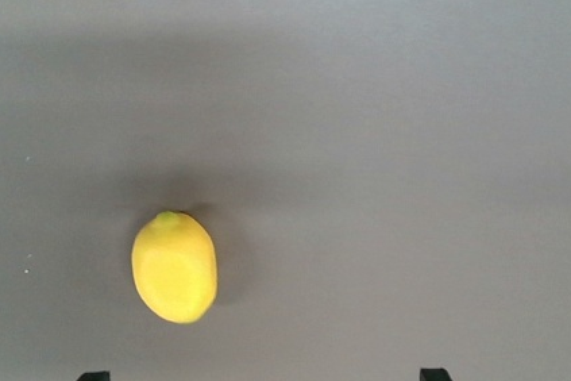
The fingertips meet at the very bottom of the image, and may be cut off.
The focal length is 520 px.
the lemon horizontal side vs hand: left
camera range to the lemon: 38 cm
